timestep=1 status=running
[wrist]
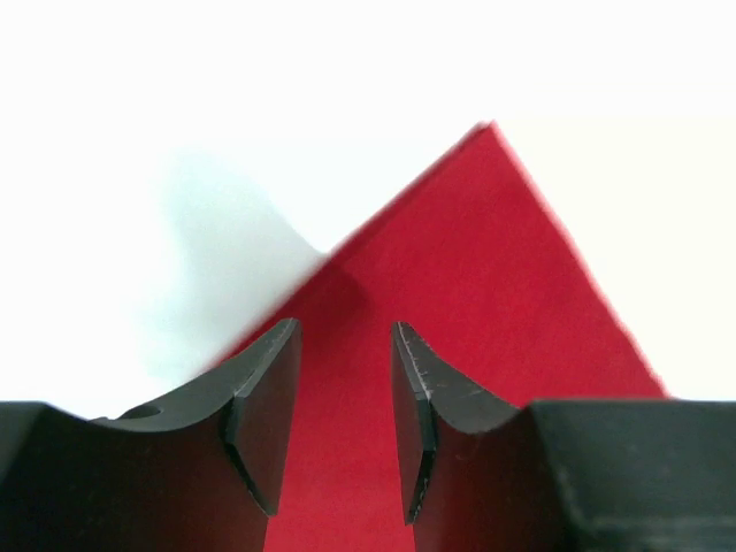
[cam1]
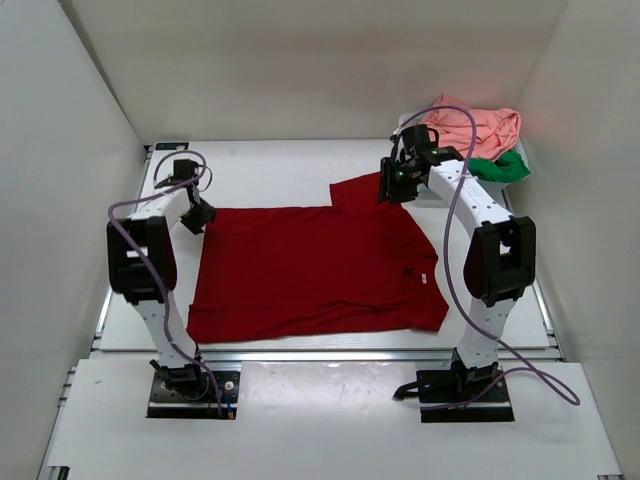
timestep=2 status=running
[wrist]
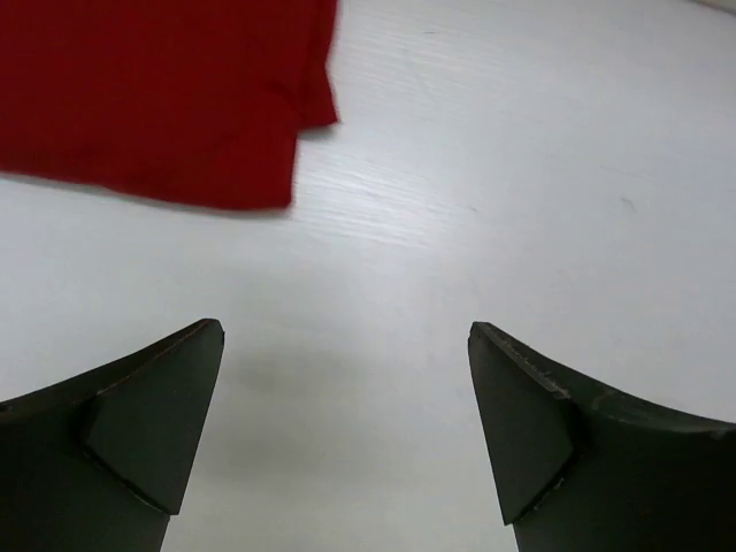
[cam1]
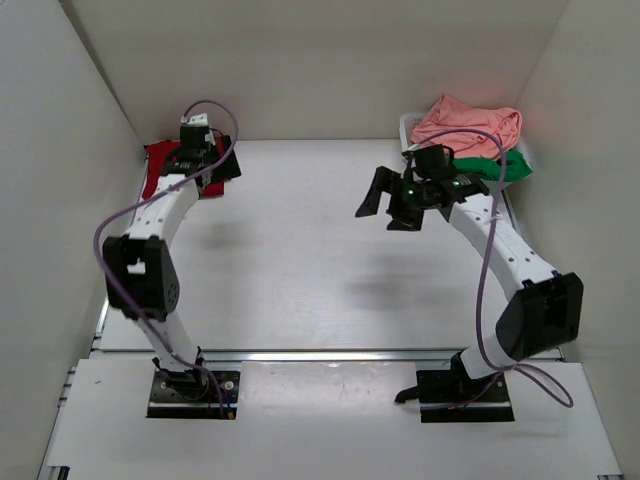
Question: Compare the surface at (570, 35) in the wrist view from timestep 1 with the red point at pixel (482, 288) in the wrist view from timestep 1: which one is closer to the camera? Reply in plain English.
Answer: Looks like the surface at (570, 35) in the wrist view from timestep 1.

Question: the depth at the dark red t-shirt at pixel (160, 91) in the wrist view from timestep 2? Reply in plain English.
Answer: About 28.9 cm from the camera.

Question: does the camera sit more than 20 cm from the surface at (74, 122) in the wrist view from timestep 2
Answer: Yes

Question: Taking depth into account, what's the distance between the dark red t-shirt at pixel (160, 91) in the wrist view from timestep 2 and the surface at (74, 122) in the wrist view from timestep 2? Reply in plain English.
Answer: Somewhere around 5.6 cm.

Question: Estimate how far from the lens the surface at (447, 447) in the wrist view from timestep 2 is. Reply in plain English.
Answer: Maybe 32.4 cm.

